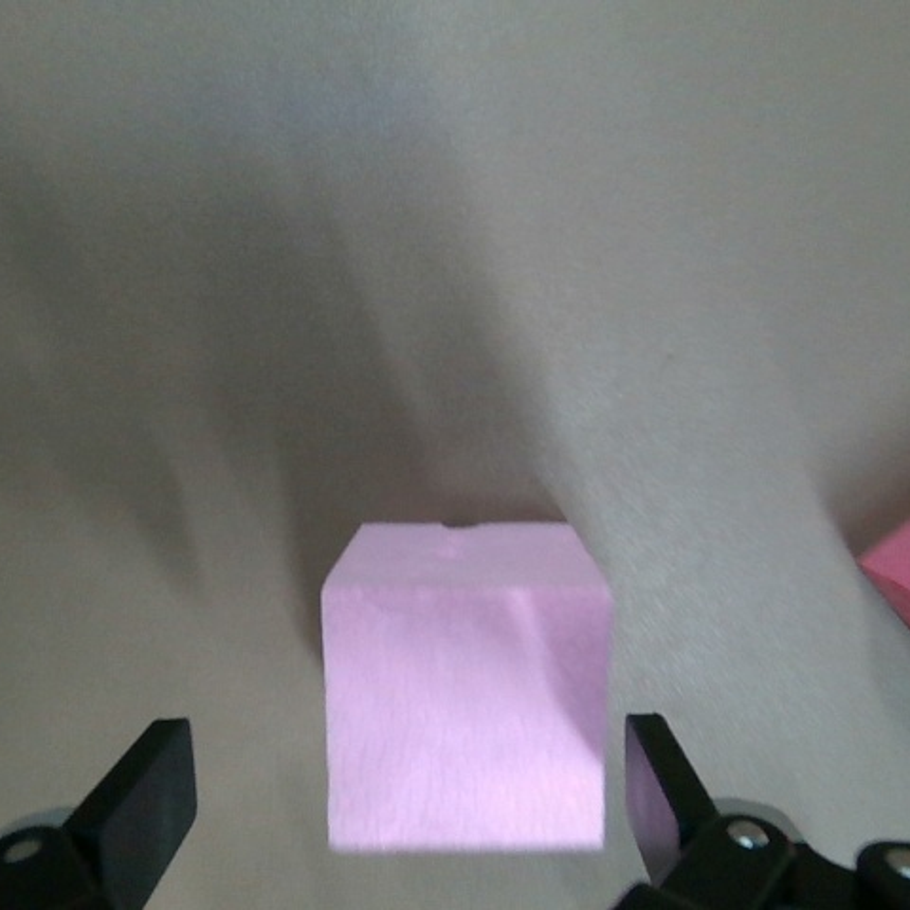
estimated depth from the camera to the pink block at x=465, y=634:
150 mm.
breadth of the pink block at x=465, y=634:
58 mm.
